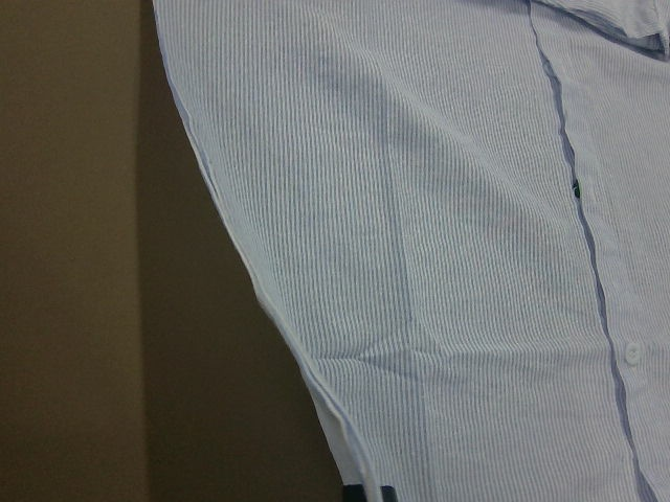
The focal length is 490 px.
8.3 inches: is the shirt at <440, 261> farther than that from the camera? Yep.
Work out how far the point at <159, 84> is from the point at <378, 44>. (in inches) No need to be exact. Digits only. 5
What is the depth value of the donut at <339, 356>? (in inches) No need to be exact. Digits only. No donut visible.
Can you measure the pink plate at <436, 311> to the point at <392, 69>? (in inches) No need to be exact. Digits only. Not in this picture.
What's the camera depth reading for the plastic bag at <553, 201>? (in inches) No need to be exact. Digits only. No plastic bag in this image.
